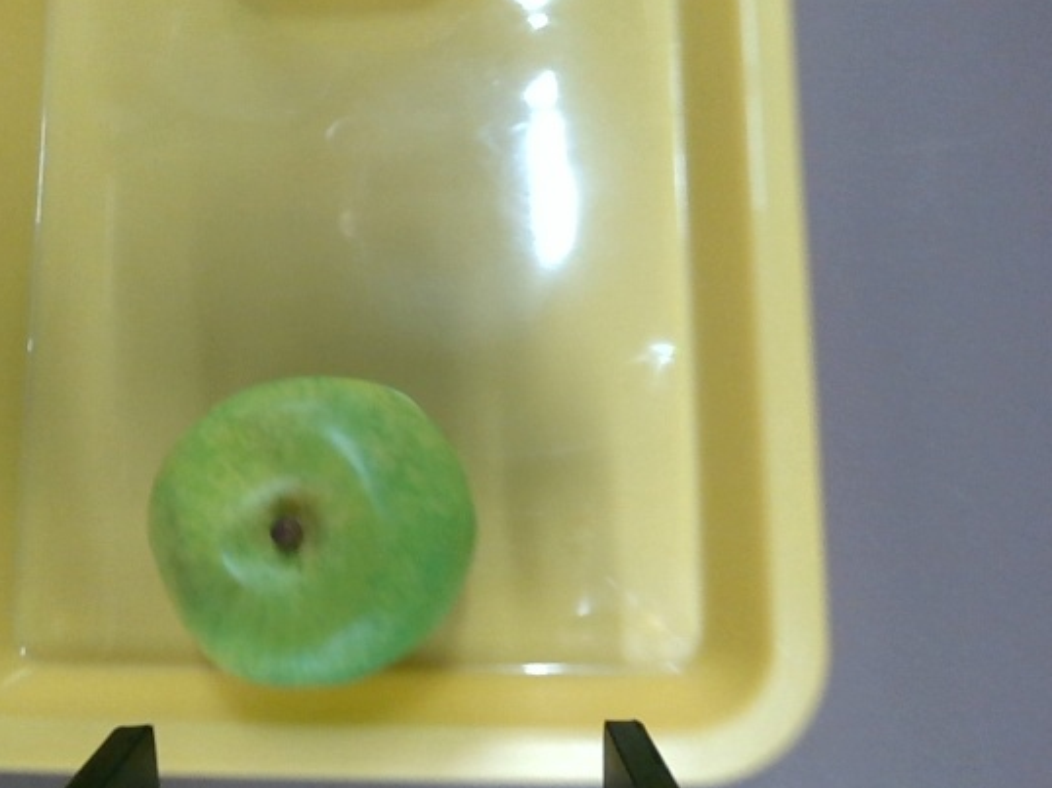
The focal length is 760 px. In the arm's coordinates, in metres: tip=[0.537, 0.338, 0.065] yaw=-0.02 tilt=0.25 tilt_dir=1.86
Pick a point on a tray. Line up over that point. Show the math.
Tray: at (511, 204)
Spot straight below the gripper: (404, 695)
Error right in the picture: about 0.034 m
Error up in the picture: about 0.151 m
Picture right, in the arm's axes = (cos(yaw), sin(yaw)) = (cos(-0.02), sin(-0.02)) = (1.000, -0.020)
Picture up, in the arm's axes = (-sin(yaw), cos(yaw)) = (0.020, 1.000)
Move = error right * picture right + error up * picture up = 0.034 * (1.000, -0.020) + 0.151 * (0.020, 1.000) = (0.037, 0.150) m
New position = tip + move = (0.537, 0.338) + (0.037, 0.150) = (0.574, 0.488) m
Length of the move = sqrt(0.037^2 + 0.150^2) = 0.154 m
Already lined up (within 0.02 m)? 0.154 >= 0.02, so no
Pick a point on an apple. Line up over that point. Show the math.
Apple: at (311, 507)
Spot straight below the gripper: (404, 695)
Error right in the picture: about -0.014 m
Error up in the picture: about 0.050 m
Picture right, in the arm's axes = (cos(yaw), sin(yaw)) = (cos(-0.02), sin(-0.02)) = (1.000, -0.020)
Picture up, in the arm's axes = (-sin(yaw), cos(yaw)) = (0.020, 1.000)
Move = error right * picture right + error up * picture up = -0.014 * (1.000, -0.020) + 0.050 * (0.020, 1.000) = (-0.013, 0.050) m
New position = tip + move = (0.537, 0.338) + (-0.013, 0.050) = (0.524, 0.388) m
Length of the move = sqrt((-0.013)^2 + 0.050^2) = 0.052 m
Already lined up (within 0.02 m)? 0.052 >= 0.02, so no
